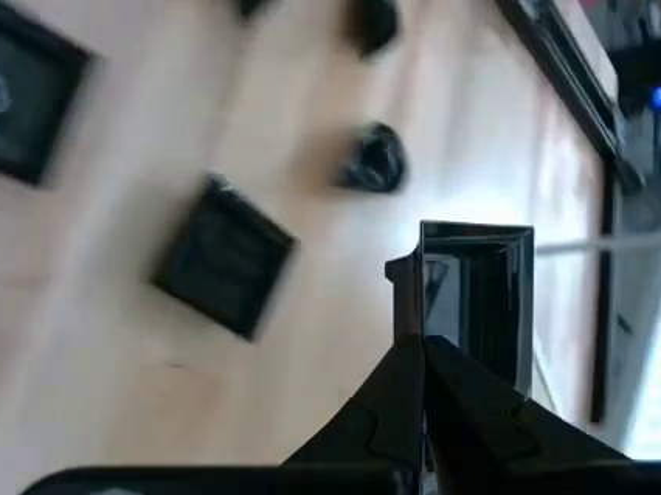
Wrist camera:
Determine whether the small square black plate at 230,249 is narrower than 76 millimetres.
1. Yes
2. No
1

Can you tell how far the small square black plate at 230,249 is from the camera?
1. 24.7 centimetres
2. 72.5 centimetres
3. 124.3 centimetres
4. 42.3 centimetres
1

